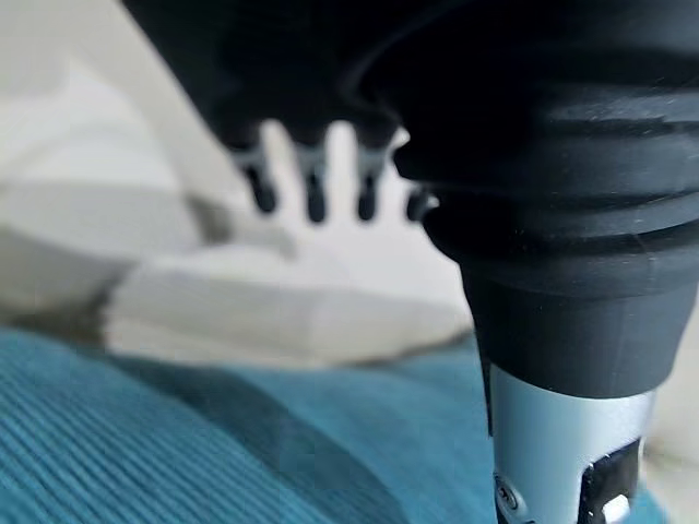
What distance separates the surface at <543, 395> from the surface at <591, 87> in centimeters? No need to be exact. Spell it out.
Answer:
Six centimetres.
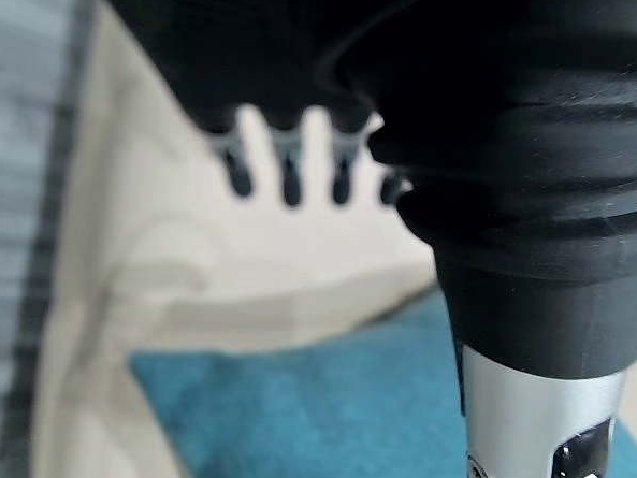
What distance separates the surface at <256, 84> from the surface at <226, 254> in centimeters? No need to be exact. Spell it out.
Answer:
Twenty-two centimetres.
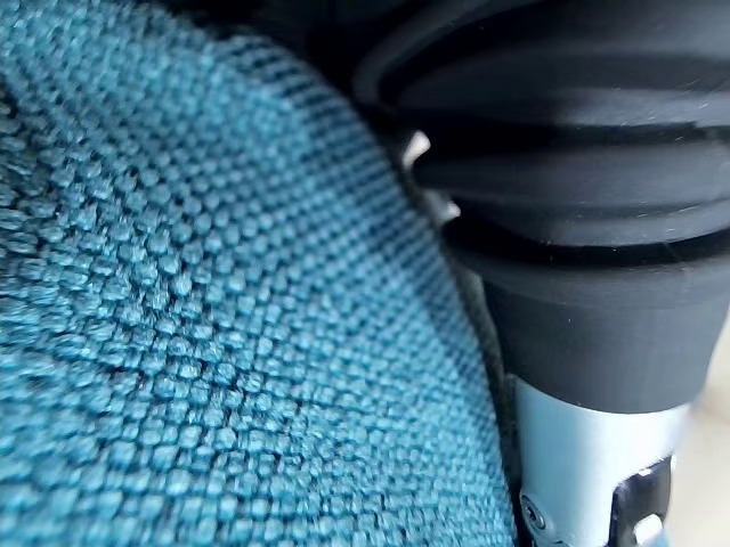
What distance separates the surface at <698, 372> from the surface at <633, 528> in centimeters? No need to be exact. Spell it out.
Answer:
Four centimetres.
